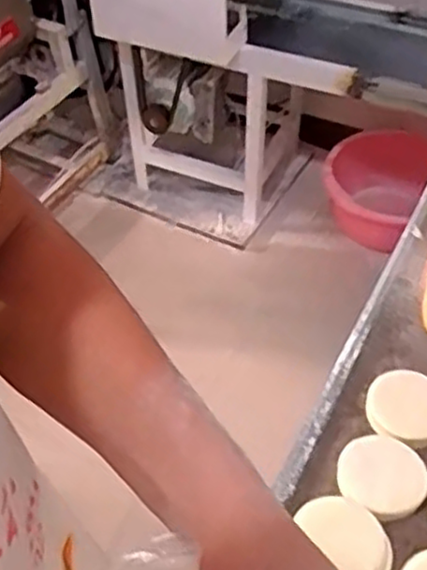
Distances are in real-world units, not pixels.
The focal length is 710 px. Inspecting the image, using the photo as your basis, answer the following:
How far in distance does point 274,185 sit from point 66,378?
1972 mm

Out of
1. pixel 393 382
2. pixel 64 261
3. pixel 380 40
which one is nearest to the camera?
pixel 64 261

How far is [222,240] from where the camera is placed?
2137 millimetres

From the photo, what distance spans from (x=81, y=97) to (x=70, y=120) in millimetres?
86

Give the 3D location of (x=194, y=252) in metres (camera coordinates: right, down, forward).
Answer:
(-0.059, -0.098, 2.160)

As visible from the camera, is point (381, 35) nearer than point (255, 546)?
No

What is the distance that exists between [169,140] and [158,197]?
183 millimetres

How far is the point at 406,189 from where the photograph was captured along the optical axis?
2.204 m

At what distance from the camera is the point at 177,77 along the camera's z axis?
1928 millimetres

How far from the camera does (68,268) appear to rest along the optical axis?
423 mm

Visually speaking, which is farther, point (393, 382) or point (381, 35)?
point (381, 35)

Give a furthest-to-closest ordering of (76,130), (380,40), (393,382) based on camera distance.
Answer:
(76,130), (380,40), (393,382)

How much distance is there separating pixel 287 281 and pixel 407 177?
1.755 feet

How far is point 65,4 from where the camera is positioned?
1.942 metres

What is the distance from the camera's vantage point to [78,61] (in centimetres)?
203.9

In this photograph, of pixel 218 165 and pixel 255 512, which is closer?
pixel 255 512

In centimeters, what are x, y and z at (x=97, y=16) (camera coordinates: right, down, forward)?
(-28.9, -67.1, 177.8)

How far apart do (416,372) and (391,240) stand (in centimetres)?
117.4

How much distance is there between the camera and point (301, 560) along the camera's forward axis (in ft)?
1.034

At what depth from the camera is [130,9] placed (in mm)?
1659

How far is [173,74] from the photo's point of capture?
196.3cm

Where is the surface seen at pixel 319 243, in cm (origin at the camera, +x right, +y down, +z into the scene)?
(32.6, -12.8, 218.4)

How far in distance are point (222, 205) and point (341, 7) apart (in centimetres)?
64.1
